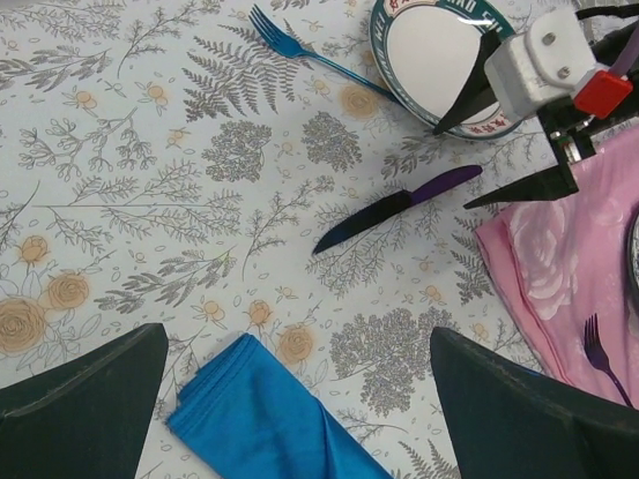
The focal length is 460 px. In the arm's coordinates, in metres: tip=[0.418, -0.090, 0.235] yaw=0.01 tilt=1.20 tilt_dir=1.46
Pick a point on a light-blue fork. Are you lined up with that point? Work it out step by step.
Light-blue fork: pixel (284, 45)
Where the gripper would land if lowered straight down: (218, 382)
Gap right in the image ≈ 0.044 m
Gap up in the image ≈ 0.321 m
Image right, in the arm's axes = (cos(yaw), sin(yaw)) = (cos(0.01), sin(0.01)) = (1.000, 0.010)
Image up, in the arm's axes = (-sin(yaw), cos(yaw)) = (-0.010, 1.000)
Move = gap right · image right + gap up · image up = 0.044 · (1.000, 0.010) + 0.321 · (-0.010, 1.000) = (0.041, 0.321) m
Target = tip + move = (0.418, -0.090) + (0.041, 0.321) = (0.459, 0.231) m
Distance to move = √(0.041² + 0.321²) = 0.324 m
Lined up (within 0.02 m)? 0.324 ≥ 0.02, so no
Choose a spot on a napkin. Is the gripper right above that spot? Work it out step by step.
Napkin: pixel (246, 416)
Where the gripper would land if lowered straight down: (218, 382)
Gap right in the image ≈ 0.023 m
Gap up in the image ≈ -0.023 m
Image right, in the arm's axes = (cos(yaw), sin(yaw)) = (cos(0.01), sin(0.01)) = (1.000, 0.010)
Image up, in the arm's axes = (-sin(yaw), cos(yaw)) = (-0.010, 1.000)
Move = gap right · image right + gap up · image up = 0.023 · (1.000, 0.010) + (-0.023) · (-0.010, 1.000) = (0.023, -0.023) m
Target = tip + move = (0.418, -0.090) + (0.023, -0.023) = (0.441, -0.113) m
Distance to move = √(0.023² + (-0.023)²) = 0.033 m
Lined up (within 0.02 m)? 0.033 ≥ 0.02, so no
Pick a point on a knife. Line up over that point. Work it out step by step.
Knife: pixel (393, 204)
Where the gripper would land if lowered straight down: (218, 382)
Gap right in the image ≈ 0.156 m
Gap up in the image ≈ 0.170 m
Image right, in the arm's axes = (cos(yaw), sin(yaw)) = (cos(0.01), sin(0.01)) = (1.000, 0.010)
Image up, in the arm's axes = (-sin(yaw), cos(yaw)) = (-0.010, 1.000)
Move = gap right · image right + gap up · image up = 0.156 · (1.000, 0.010) + 0.170 · (-0.010, 1.000) = (0.154, 0.172) m
Target = tip + move = (0.418, -0.090) + (0.154, 0.172) = (0.572, 0.082) m
Distance to move = √(0.154² + 0.172²) = 0.231 m
Lined up before the move (within 0.02 m)? 0.231 ≥ 0.02, so no
